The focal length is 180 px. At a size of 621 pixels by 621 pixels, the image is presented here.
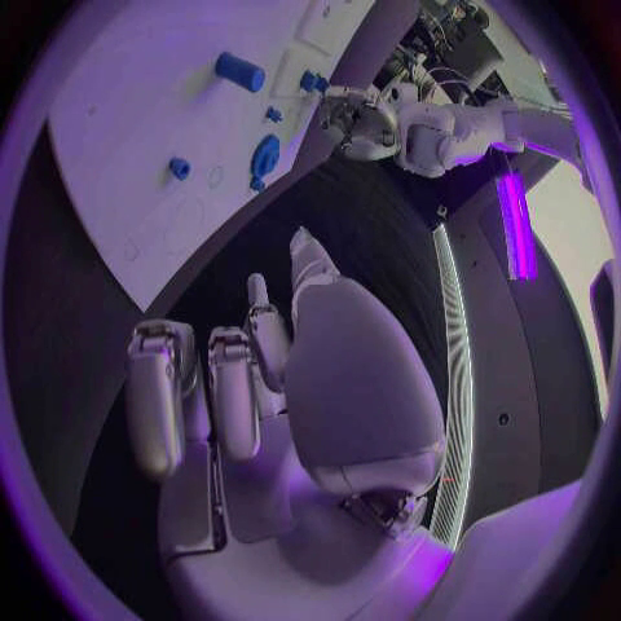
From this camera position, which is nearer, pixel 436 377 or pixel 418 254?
pixel 436 377

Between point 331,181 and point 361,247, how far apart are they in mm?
539

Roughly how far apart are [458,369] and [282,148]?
182.6 cm

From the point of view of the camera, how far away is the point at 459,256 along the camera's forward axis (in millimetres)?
1782

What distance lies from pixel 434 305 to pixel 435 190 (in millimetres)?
1935

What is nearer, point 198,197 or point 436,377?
point 198,197

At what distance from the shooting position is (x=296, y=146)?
1.041 ft

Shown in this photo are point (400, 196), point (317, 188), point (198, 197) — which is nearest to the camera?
point (198, 197)

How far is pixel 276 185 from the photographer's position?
377mm

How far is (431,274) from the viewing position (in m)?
1.775

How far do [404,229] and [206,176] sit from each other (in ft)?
6.933

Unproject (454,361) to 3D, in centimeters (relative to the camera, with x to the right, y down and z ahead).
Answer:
(139.4, 38.3, 125.3)

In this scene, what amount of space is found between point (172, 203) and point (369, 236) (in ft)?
4.519

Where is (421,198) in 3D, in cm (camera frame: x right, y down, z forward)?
(194.9, -151.9, 233.9)

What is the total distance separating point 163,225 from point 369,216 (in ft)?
5.136

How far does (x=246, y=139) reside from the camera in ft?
0.560

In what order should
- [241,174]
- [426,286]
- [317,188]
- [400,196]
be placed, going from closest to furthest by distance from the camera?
[241,174], [317,188], [426,286], [400,196]

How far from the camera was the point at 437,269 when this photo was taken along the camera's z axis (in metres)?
1.993

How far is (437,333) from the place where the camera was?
1418 mm

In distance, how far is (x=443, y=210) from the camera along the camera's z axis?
231.5 cm

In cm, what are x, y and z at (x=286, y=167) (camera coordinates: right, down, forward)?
(-4.5, -26.5, 35.1)

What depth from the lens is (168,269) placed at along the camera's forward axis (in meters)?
0.181

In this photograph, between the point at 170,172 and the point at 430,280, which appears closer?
the point at 170,172
